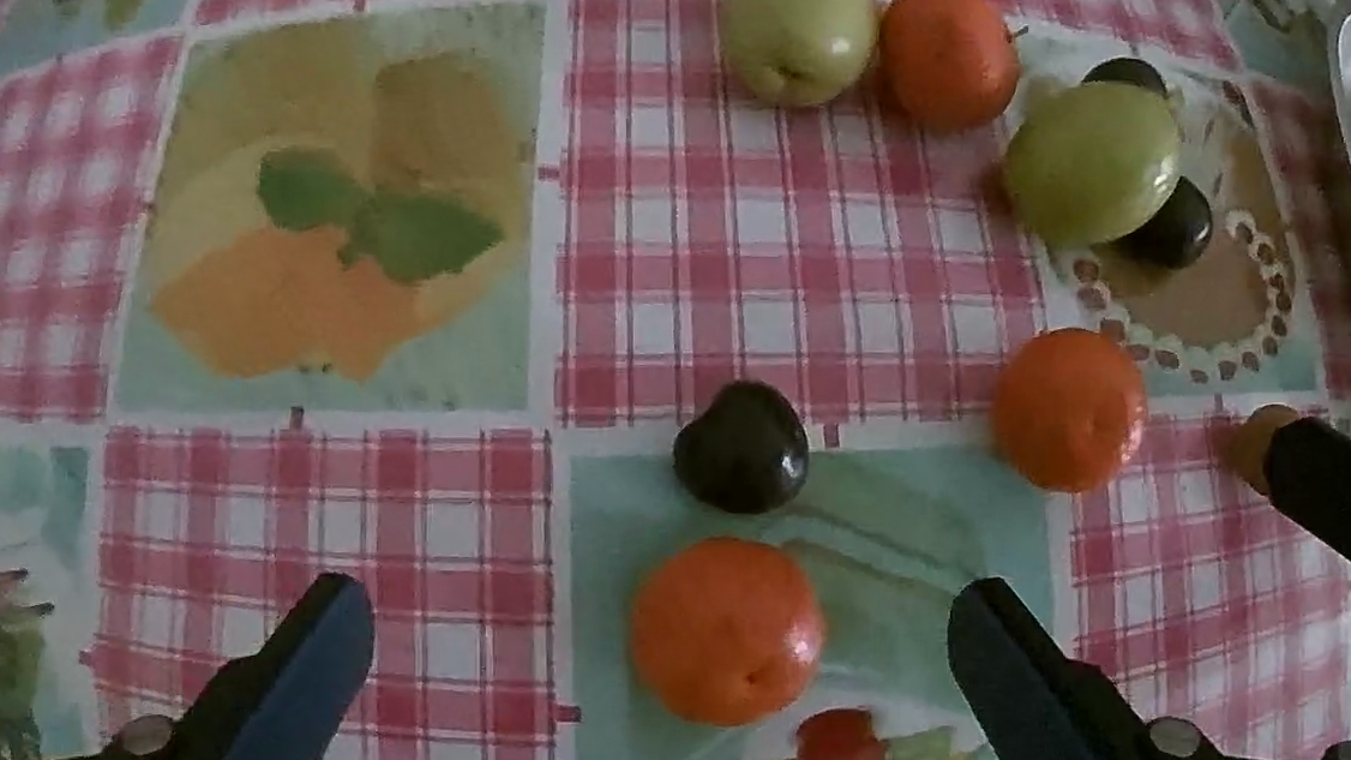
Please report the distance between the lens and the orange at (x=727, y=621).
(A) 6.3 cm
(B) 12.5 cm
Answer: (B)
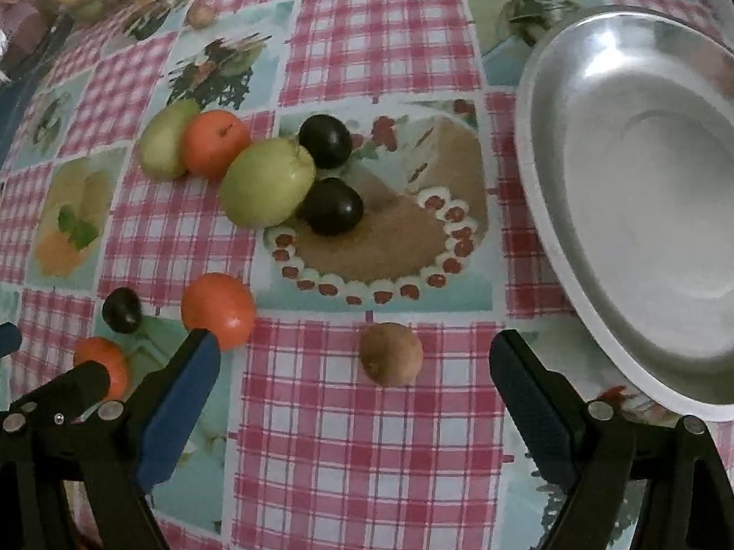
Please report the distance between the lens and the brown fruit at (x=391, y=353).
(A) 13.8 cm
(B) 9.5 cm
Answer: (A)
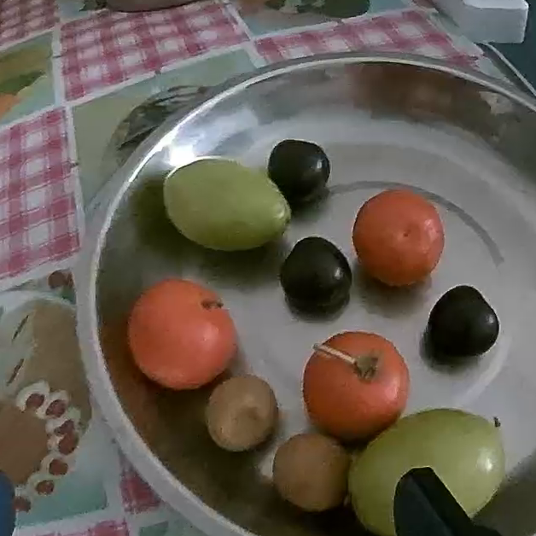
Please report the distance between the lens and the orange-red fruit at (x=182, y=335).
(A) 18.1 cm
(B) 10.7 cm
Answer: (A)
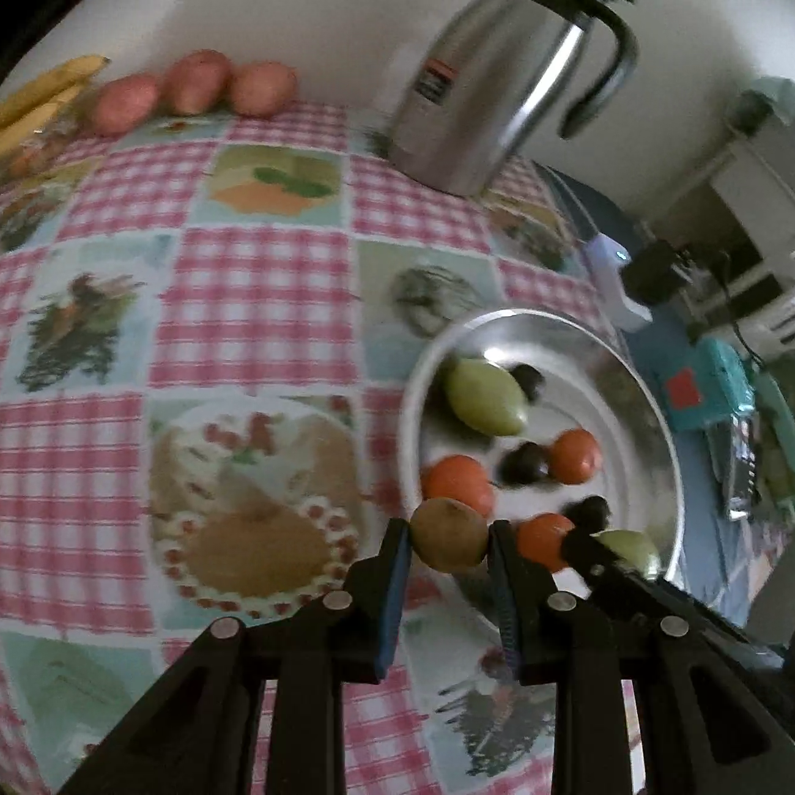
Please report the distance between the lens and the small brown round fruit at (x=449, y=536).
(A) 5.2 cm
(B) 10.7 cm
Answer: (B)
